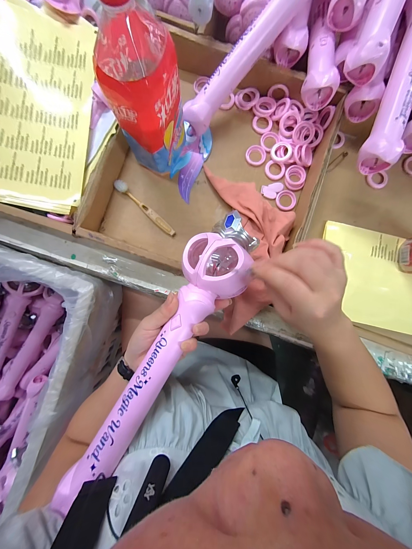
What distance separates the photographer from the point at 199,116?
330 millimetres

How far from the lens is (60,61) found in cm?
32.4

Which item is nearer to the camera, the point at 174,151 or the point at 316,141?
the point at 174,151

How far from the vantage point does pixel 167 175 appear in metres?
0.372

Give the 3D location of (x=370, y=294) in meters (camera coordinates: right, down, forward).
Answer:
(0.313, 0.039, 0.378)

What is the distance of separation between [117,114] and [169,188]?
13.6cm

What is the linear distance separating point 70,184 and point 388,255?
1.879 feet

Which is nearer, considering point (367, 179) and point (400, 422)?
point (400, 422)

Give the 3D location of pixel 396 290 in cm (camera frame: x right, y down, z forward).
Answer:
(35.9, 3.0, 37.4)

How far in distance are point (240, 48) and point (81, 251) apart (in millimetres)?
410

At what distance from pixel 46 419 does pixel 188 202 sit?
0.450 meters

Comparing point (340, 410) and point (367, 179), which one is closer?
point (340, 410)

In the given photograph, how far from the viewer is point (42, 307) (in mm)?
546

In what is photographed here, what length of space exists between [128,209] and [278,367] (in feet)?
3.699

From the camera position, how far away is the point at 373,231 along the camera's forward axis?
0.371m

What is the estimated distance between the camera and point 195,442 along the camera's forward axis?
23.6 centimetres

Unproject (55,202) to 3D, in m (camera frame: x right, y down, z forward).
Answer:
(-0.243, -0.116, 0.321)

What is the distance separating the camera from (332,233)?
361 millimetres

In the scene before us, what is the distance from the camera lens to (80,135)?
12.82 inches

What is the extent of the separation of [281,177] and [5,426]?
2.982 ft

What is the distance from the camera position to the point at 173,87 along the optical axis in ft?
0.808
